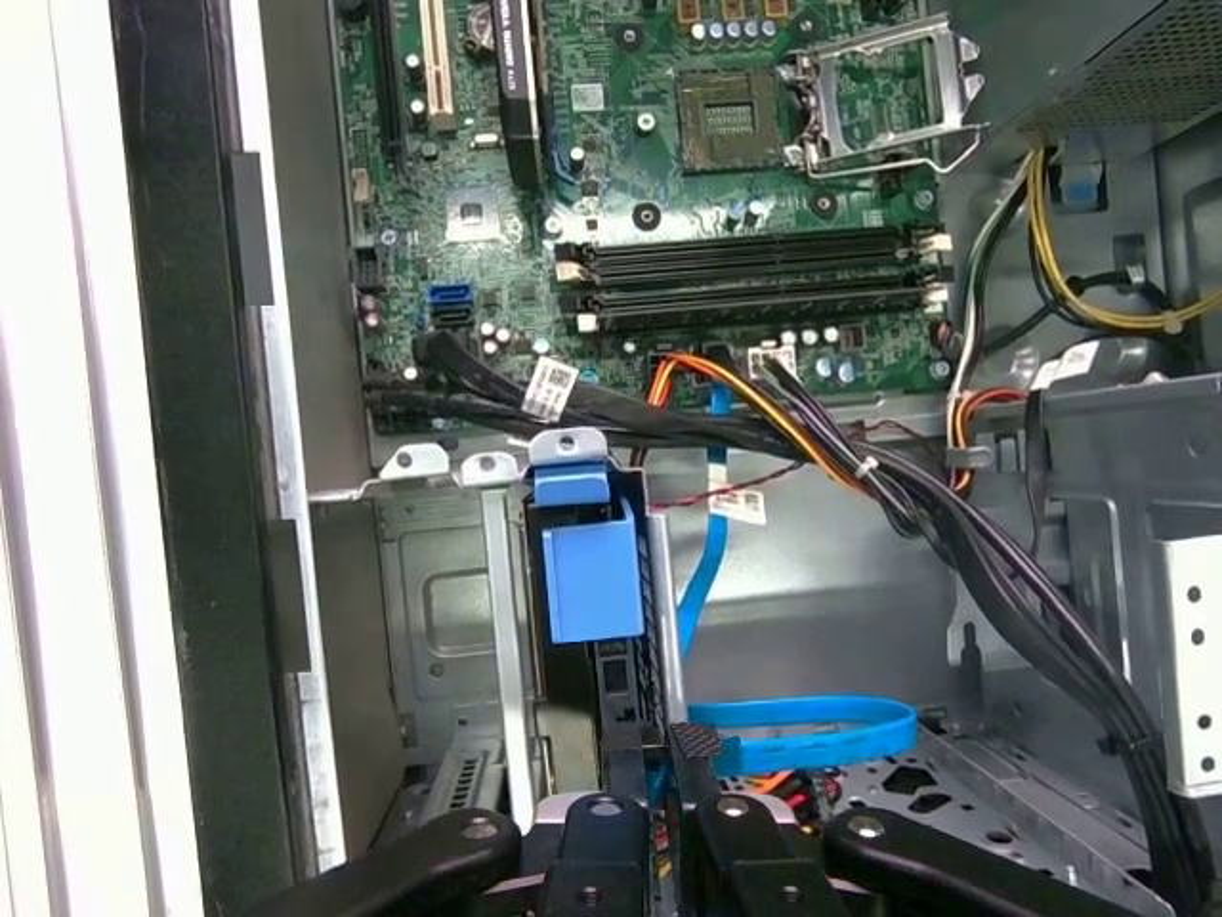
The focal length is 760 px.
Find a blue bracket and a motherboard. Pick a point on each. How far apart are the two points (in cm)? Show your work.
Blue bracket: at (592, 558), depth ~ 17.1 cm
Motherboard: at (604, 186), depth ~ 31.2 cm
Offset in the image plane ~ 13.6 cm
Depth offset = 31.2 - 17.1 = 14.1 cm
Distance = sqrt(offset in the image plane**2 + depth offset**2) = sqrt(13.6**2 + 14.1**2) = 19.6 cm
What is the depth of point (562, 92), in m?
0.31
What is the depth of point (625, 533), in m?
0.17
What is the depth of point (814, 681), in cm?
33.6
